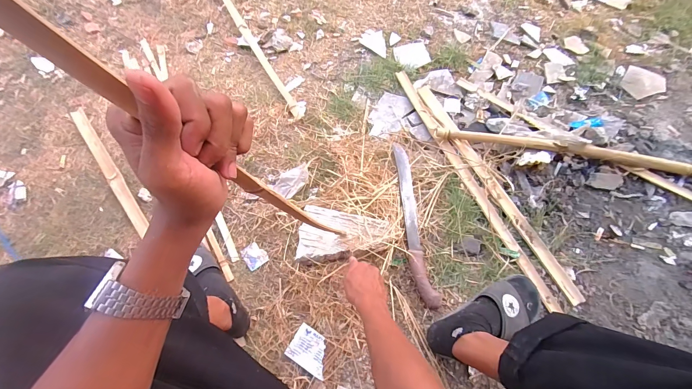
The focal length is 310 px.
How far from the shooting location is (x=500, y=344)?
501mm

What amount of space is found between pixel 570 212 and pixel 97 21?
5.318 ft

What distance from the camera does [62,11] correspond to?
1.081 m

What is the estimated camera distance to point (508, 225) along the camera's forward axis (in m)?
0.757

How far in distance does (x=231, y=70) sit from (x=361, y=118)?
0.464 m

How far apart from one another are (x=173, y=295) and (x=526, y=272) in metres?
0.721

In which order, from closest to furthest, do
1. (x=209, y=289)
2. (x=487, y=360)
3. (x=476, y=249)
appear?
(x=487, y=360)
(x=209, y=289)
(x=476, y=249)

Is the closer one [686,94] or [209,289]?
[209,289]

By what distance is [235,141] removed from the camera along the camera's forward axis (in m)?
0.222

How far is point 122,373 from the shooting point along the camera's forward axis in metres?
0.212

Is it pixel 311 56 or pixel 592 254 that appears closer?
pixel 592 254

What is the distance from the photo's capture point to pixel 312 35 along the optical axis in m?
1.063

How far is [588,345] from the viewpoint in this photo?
405 mm

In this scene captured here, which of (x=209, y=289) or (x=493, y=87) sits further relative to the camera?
(x=493, y=87)

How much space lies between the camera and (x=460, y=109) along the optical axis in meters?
0.928

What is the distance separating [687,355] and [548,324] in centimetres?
14.2

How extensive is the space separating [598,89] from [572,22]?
30.1 centimetres

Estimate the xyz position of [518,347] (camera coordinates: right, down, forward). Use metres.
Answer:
(0.252, 0.225, 0.450)

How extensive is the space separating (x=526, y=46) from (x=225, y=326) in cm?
118.4

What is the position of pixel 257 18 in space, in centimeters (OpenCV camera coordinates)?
(-31.4, -62.8, 109.4)

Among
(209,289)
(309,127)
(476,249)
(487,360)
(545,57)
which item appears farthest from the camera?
(545,57)

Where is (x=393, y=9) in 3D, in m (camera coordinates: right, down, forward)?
(0.172, -0.663, 1.103)

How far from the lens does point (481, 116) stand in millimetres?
912
